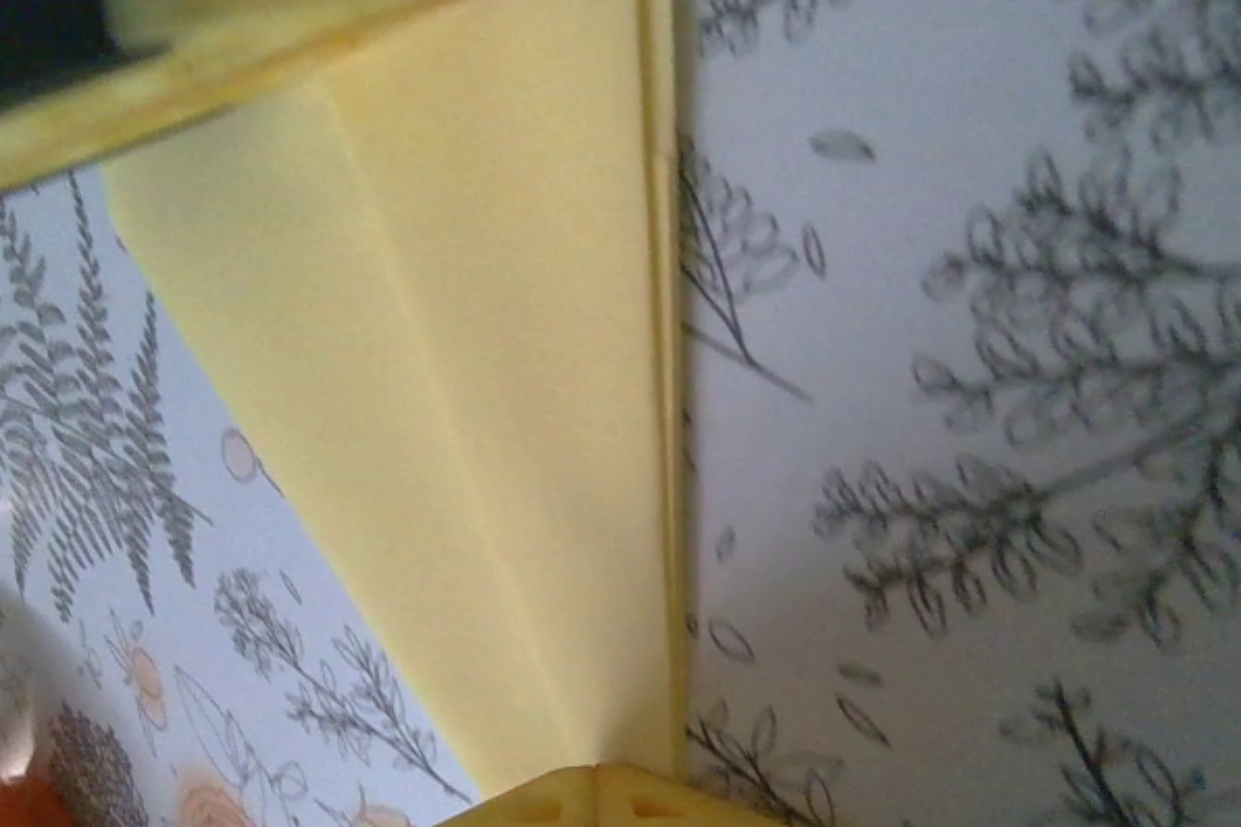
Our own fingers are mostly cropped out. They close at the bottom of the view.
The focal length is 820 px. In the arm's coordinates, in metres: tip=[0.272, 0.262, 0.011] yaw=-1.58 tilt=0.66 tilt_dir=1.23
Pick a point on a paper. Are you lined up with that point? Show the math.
Paper: pixel (519, 373)
Spot straight below the gripper: (608, 799)
Offset right in the picture ≈ -0.007 m
Offset up in the picture ≈ 0.049 m
Picture right, in the arm's axes = (cos(yaw), sin(yaw)) = (cos(-1.58), sin(-1.58)) = (-0.009, -1.000)
Picture up, in the arm's axes = (-sin(yaw), cos(yaw)) = (1.000, -0.009)
Move = offset right · picture right + offset up · picture up = -0.007 · (-0.009, -1.000) + 0.049 · (1.000, -0.009) = (0.049, 0.007) m
Goal = tip + move = (0.272, 0.262) + (0.049, 0.007) = (0.321, 0.269) m
Distance to move = √(0.049² + 0.007²) = 0.049 m
Lined up (within 0.02 m)? 0.049 ≥ 0.02, so no
